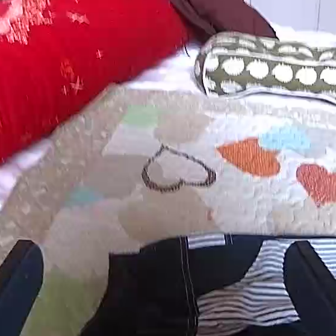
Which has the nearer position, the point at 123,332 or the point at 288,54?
the point at 123,332

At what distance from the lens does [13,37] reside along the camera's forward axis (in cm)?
51.8

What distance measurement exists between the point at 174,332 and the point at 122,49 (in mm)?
566

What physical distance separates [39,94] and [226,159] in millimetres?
296

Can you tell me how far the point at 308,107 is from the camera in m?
0.698

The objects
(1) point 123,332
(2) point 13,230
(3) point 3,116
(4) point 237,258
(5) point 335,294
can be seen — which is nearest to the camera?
(5) point 335,294

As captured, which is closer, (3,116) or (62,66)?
(3,116)

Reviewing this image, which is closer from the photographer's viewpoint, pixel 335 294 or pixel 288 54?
pixel 335 294

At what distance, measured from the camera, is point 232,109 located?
673mm

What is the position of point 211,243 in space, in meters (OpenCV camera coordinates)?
(0.043, 0.076, 0.367)

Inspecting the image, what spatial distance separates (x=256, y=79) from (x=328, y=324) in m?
0.687

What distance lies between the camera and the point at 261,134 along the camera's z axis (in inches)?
23.53

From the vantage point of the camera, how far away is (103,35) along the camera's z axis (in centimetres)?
64.5

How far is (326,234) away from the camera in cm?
39.4

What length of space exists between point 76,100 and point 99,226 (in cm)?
28.1

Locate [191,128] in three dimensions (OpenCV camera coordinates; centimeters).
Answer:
(3.9, -6.5, 62.3)

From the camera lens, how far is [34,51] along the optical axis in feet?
1.716

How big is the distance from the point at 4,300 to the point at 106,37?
635mm

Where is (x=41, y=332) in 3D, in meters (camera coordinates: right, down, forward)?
(-0.110, 0.146, 0.290)

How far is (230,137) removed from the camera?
59.2 cm

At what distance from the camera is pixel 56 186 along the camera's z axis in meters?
0.480

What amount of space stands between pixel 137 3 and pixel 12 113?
41.4 centimetres

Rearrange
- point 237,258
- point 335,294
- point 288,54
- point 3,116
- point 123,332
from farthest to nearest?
1. point 288,54
2. point 3,116
3. point 237,258
4. point 123,332
5. point 335,294
